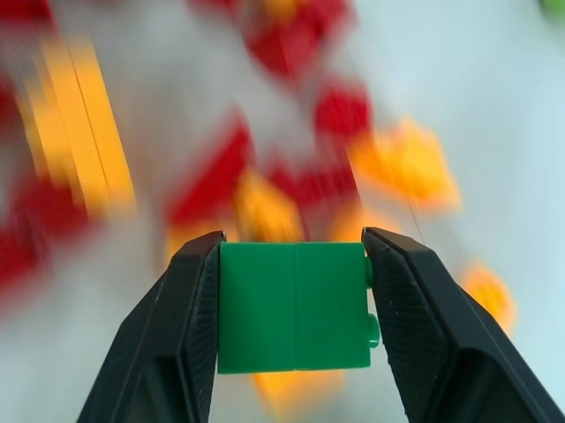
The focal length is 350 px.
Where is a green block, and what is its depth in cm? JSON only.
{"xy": [293, 299], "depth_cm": 8.9}
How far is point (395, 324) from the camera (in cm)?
8.2
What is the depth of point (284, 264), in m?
0.091
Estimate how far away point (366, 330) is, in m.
0.091
